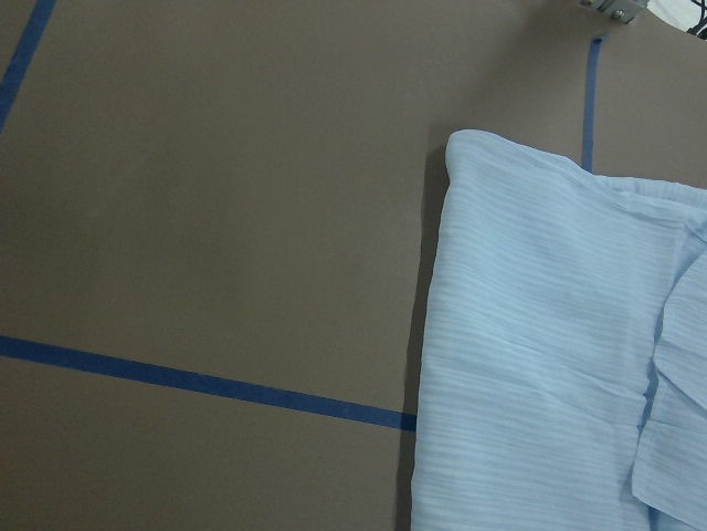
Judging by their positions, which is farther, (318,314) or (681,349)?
(681,349)

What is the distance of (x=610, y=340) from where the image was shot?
1.221ft

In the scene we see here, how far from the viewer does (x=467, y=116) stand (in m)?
0.39

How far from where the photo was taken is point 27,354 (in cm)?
26.5

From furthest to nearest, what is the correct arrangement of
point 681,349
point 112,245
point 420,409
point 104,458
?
point 681,349 > point 420,409 > point 112,245 > point 104,458

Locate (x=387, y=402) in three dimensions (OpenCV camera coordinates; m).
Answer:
(0.020, 0.081, 0.312)

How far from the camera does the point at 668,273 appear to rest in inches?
16.06

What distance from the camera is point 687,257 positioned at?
0.42 metres

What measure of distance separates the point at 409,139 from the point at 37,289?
0.25 m

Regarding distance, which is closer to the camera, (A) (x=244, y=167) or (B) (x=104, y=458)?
(B) (x=104, y=458)

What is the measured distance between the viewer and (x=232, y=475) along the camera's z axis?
0.916 ft

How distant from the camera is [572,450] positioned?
335mm

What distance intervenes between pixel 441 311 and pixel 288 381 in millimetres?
109

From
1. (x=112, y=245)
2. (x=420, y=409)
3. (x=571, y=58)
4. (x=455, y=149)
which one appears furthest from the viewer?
(x=571, y=58)

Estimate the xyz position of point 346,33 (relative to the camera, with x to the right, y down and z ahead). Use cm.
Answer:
(-0.6, -17.0, 37.2)

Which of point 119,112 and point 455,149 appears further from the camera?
point 455,149

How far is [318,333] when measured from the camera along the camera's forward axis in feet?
1.02

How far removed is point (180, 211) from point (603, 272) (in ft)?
1.00

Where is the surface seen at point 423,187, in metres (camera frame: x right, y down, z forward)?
(0.049, -0.057, 0.360)

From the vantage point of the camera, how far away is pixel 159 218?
0.30 m

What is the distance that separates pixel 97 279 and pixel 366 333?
0.516 feet

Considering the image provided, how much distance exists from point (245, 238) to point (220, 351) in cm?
6.9

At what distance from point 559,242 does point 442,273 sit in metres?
0.10
